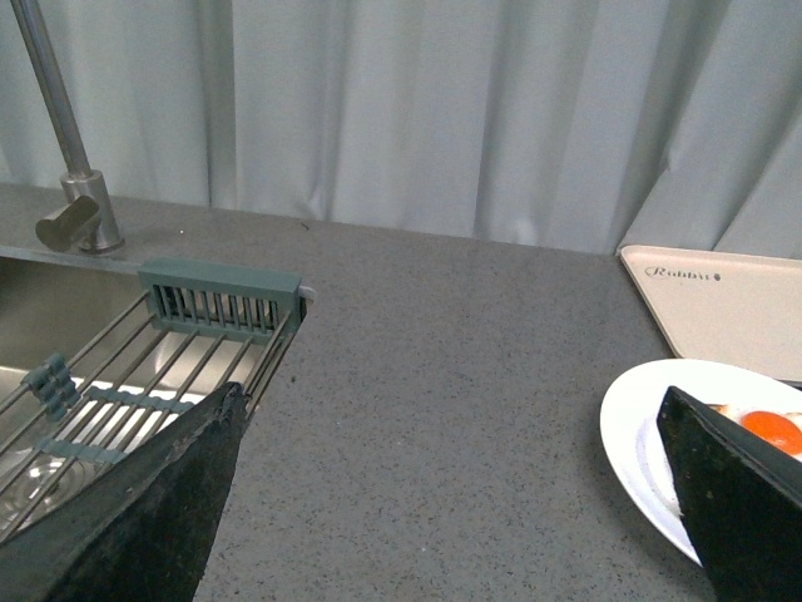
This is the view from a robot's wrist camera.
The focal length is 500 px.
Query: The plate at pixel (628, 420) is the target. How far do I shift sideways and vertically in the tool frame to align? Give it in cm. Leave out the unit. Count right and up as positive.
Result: (+17.4, -21.3)
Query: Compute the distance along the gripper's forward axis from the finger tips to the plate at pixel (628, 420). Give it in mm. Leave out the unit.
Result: 223
